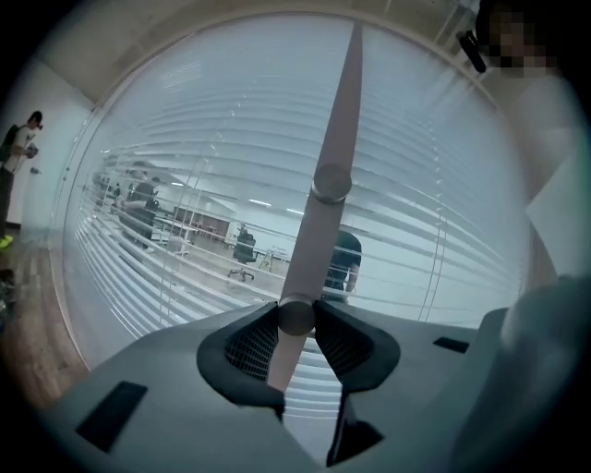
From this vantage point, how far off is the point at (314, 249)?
Roughly 10.9 cm.

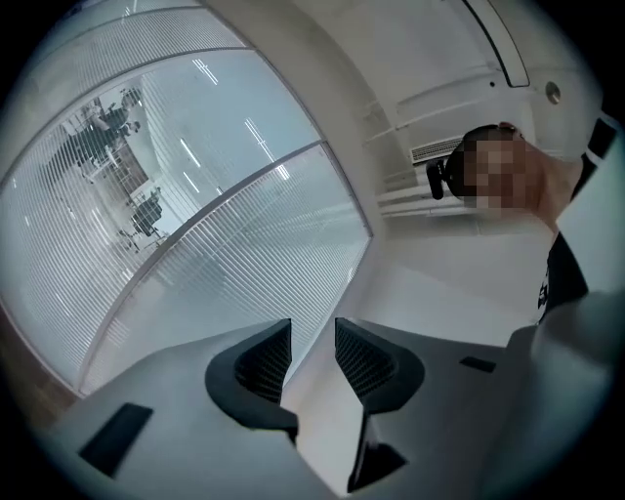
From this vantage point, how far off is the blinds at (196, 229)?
Roughly 52.4 cm.

